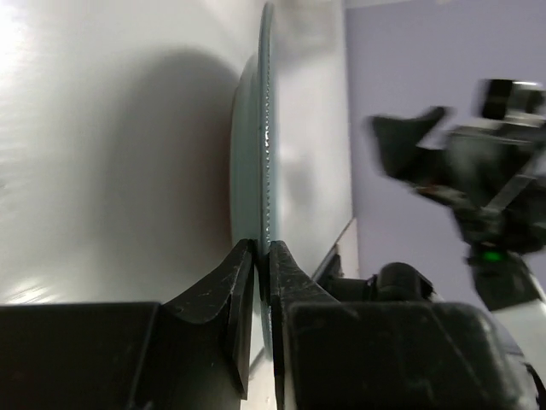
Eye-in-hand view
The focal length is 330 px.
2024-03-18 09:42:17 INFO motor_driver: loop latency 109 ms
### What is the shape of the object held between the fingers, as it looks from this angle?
Seen nearly edge-on, it looks like a long, thin, upright strip with a slightly curved side.

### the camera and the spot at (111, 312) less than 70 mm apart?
Yes

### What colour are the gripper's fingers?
The gripper's fingers are black.

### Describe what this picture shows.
A black gripper holds a thin grey-blue plate-like object edge-on over a pale, shiny surface, with blurry black equipment on the right.

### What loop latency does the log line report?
109 ms

